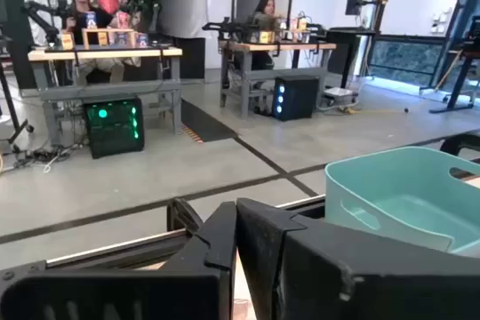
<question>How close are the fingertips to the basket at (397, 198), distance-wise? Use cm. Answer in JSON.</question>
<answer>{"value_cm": 40.6}</answer>
